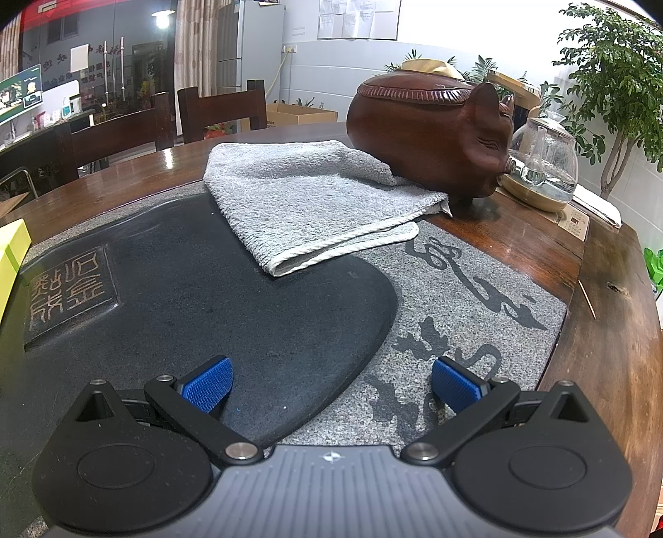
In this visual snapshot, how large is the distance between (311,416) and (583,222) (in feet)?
1.87

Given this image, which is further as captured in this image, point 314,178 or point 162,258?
point 314,178

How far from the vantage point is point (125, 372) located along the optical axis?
0.454 feet

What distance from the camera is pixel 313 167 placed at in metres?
0.34

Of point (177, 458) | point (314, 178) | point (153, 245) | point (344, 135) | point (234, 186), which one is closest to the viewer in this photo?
point (177, 458)

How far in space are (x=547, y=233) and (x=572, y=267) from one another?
76mm

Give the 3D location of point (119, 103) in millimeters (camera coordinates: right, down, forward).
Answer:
(-2272, -1974, 2300)

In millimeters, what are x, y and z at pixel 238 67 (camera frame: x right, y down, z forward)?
(-944, -2263, 2487)

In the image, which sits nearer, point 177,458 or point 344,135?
point 177,458

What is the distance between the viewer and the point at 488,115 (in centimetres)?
24.6

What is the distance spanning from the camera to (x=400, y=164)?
320mm

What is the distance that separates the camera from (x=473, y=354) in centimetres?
16.4

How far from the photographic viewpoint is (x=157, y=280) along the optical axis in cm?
19.9

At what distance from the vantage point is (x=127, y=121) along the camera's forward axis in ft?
2.21

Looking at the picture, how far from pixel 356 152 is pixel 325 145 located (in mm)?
139

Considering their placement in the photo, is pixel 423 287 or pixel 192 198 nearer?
pixel 423 287

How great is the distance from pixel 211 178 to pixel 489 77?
45.1 centimetres

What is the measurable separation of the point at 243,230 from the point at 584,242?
1.478 ft

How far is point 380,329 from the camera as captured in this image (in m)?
0.18

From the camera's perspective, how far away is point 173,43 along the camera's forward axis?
2.24 m

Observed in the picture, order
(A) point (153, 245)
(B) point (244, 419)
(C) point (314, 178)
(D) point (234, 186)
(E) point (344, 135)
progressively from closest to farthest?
(B) point (244, 419), (A) point (153, 245), (D) point (234, 186), (C) point (314, 178), (E) point (344, 135)

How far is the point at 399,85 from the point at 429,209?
0.14m

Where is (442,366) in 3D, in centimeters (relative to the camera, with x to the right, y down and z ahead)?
(4.8, 3.4, 12.2)
